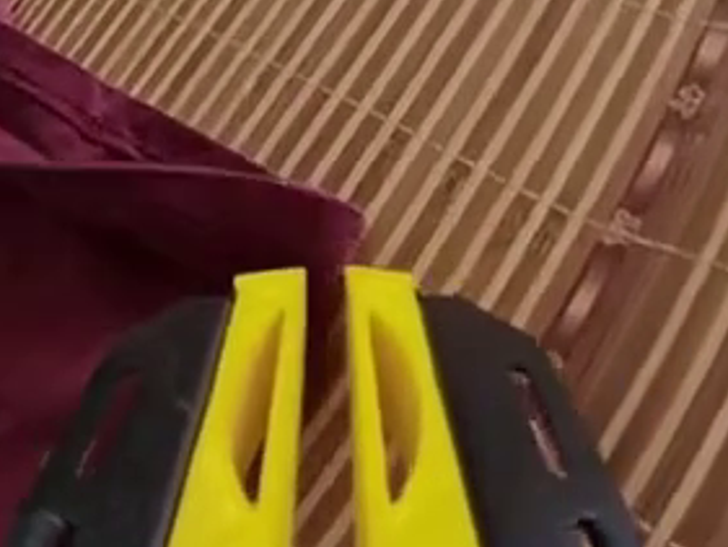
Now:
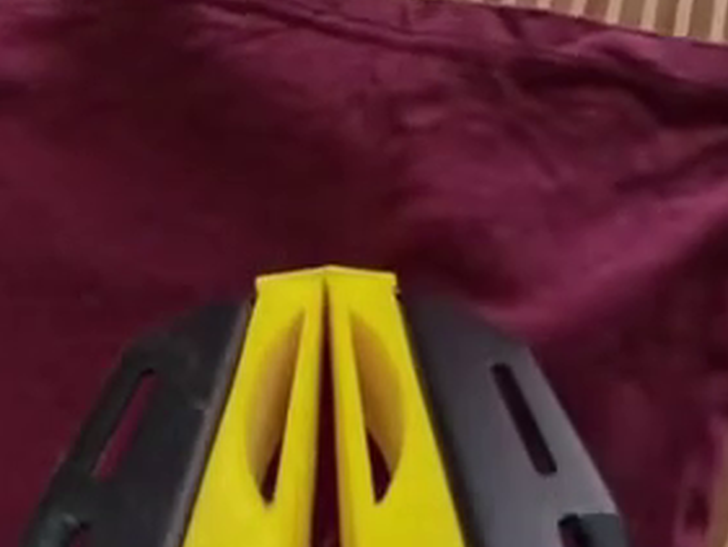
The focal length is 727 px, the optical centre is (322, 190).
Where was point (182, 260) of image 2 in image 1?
[4, 124]
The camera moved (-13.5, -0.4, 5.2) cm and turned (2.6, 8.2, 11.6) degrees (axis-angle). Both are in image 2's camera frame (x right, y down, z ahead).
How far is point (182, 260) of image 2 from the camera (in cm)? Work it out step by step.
Same point in image 1: (4, 124)
Lens distortion: too large to triangulate
Depth ≈ 21.8 cm
